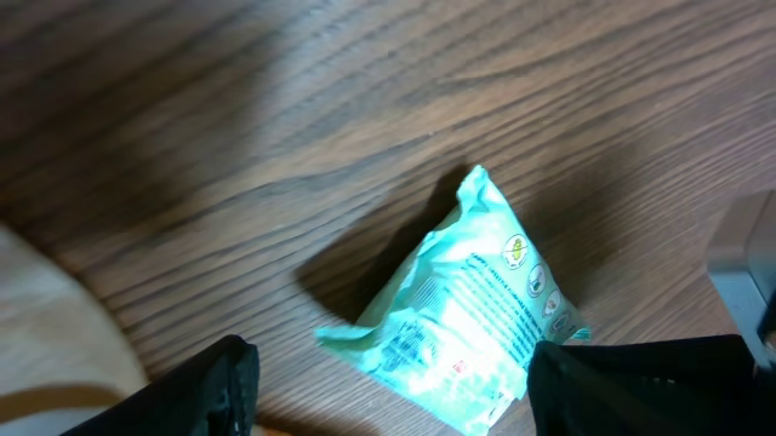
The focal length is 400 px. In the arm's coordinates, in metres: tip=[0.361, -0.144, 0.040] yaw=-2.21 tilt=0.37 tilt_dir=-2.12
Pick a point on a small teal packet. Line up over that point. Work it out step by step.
Small teal packet: pixel (469, 303)
Where the gripper would land: (334, 259)
Error right in the picture ≈ 0.041 m
Error up in the picture ≈ -0.012 m
Picture right, in the arm's axes = (cos(yaw), sin(yaw)) = (cos(-2.21), sin(-2.21)) = (-0.597, -0.803)
Picture up, in the arm's axes = (-sin(yaw), cos(yaw)) = (0.803, -0.597)
Move = error right × picture right + error up × picture up = 0.041 × (-0.597, -0.803) + (-0.012) × (0.803, -0.597) = (-0.034, -0.026) m
Goal = tip + move = (0.361, -0.144) + (-0.034, -0.026) = (0.327, -0.170) m
Distance to move = √((-0.034)² + (-0.026)²) = 0.043 m
Lined up before moving (within 0.02 m)? 0.043 ≥ 0.02, so no
